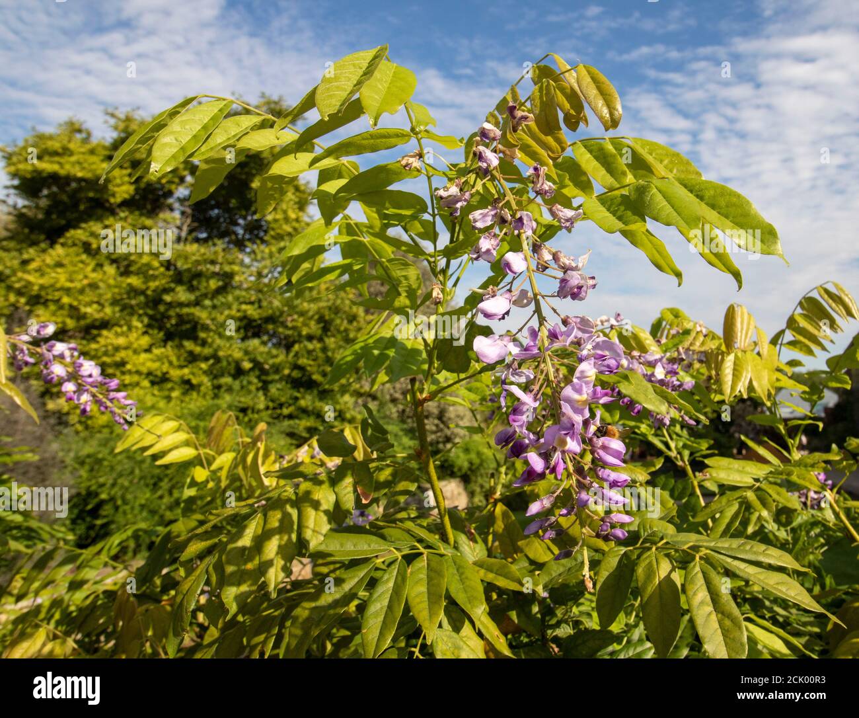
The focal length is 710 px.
* **the plant stem located at (429, 463) camera range (centimetres):** 40.2
* **the purple wisteria flower cluster located at (552, 351) size along longest axis (centimetres):** 20.4
* **the purple wisteria flower cluster located at (552, 351) width, estimated (centimetres):** 9.1
